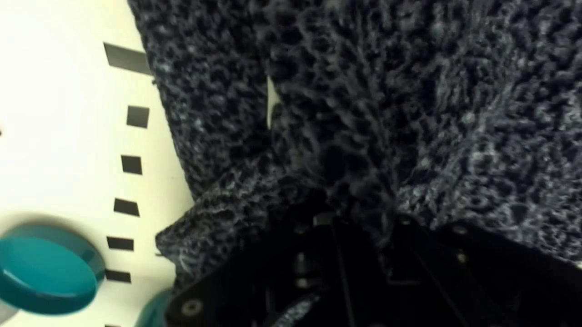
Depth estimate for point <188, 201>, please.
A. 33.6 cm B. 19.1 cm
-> A.
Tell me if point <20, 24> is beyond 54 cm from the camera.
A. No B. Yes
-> A.
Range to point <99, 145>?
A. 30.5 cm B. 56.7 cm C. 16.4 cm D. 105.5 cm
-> A.
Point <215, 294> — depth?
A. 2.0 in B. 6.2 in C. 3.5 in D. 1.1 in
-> C.
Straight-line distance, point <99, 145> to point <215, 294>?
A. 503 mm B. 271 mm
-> B.
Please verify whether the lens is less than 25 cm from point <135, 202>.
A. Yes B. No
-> B.
